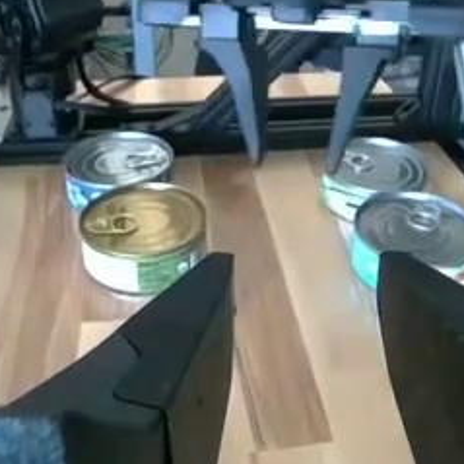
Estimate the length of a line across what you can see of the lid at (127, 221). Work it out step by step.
True size ≈ 8.3 cm
Edge pixels: (80, 226), (205, 214)
Size in pixels = √((205 − 80)² + (226 − 214)²) = 126 px
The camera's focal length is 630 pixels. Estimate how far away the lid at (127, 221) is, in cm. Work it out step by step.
Distance from the camera = focal length × true size ÷ size in pixels = 630 × 8.3 ÷ 126 = 41.5 cm
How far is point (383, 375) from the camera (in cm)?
35.2
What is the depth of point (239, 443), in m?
0.313
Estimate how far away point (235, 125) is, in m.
0.569
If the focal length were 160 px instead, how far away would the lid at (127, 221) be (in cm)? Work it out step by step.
Distance from the camera = focal length × true size ÷ size in pixels = 160 × 8.3 ÷ 126 = 10.5 cm
